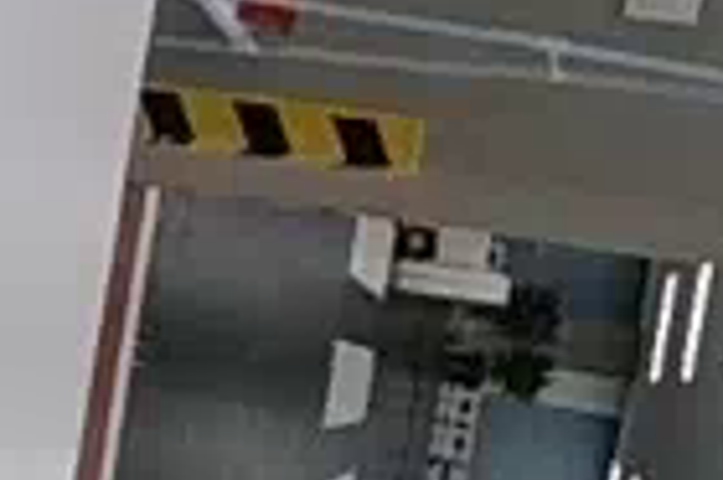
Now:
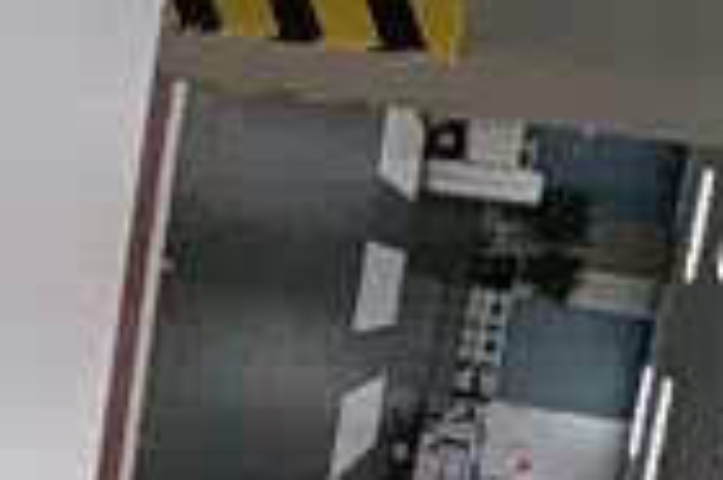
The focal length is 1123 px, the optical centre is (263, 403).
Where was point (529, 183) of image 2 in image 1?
[496, 283]
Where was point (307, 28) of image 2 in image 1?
[275, 143]
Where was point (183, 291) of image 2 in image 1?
[153, 389]
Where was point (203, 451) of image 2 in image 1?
out of view
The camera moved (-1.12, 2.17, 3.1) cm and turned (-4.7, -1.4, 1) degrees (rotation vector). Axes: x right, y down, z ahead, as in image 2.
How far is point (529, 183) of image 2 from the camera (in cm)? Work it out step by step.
In image 1: (496, 283)
Lens distortion: small
With the camera's turn undone = (496, 283) rotated by (4.7, 1.4, -1) degrees = (525, 183)
Disparity in x = 525 - 529 = -4 px, too small to triangulate
Depth ≈ 880.8 cm
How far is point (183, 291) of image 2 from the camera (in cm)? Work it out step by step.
In image 1: (153, 389)
Lens distortion: small
With the camera's turn undone = (153, 389) rotated by (4.7, 1.4, -1) degrees = (179, 298)
Disparity in y = 298 - 291 = 7 px, too small to triangulate
Depth ≈ 351.4 cm
